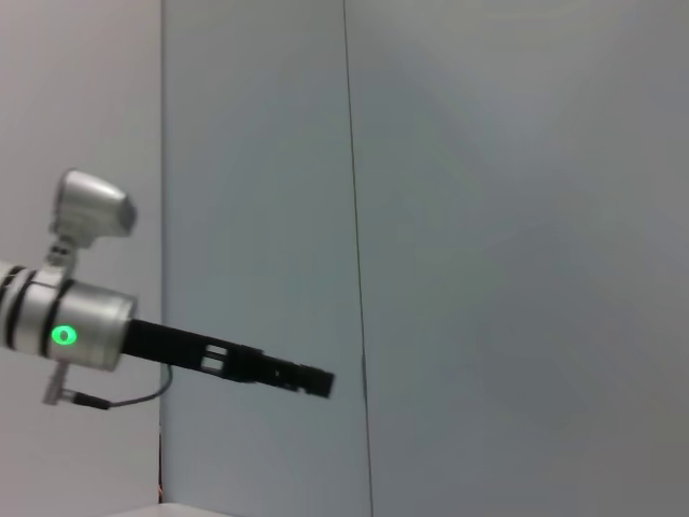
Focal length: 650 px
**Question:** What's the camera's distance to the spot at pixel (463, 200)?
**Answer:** Somewhere near 0.641 metres.

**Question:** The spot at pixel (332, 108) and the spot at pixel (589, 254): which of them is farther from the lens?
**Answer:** That's the spot at pixel (332, 108).

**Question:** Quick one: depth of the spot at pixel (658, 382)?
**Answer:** Its depth is about 0.507 metres.

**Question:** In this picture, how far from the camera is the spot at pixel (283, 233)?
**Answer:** I'd estimate 0.812 metres.

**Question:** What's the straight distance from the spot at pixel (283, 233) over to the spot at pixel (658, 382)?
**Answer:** Just about 0.461 metres.

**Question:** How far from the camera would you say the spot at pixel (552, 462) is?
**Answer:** Roughly 0.564 metres from the viewpoint.

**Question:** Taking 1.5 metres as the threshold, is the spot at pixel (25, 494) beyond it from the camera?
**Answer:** No.

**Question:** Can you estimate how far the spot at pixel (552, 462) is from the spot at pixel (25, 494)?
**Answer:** Roughly 0.627 metres in a straight line.

